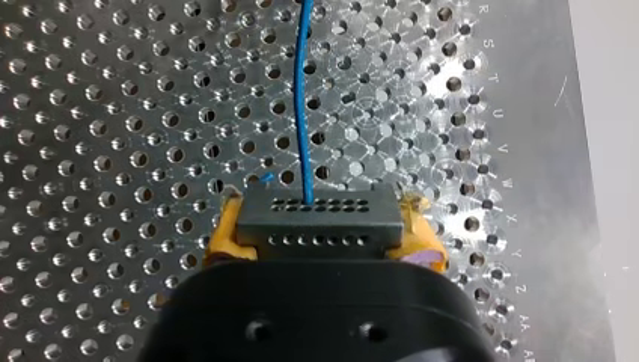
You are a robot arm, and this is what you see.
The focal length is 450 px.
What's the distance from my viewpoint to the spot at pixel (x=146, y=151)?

Approximately 25.5 centimeters

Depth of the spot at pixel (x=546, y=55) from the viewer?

Approximately 26.8 centimeters

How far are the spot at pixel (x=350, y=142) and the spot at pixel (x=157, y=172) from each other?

Approximately 11.0 centimeters

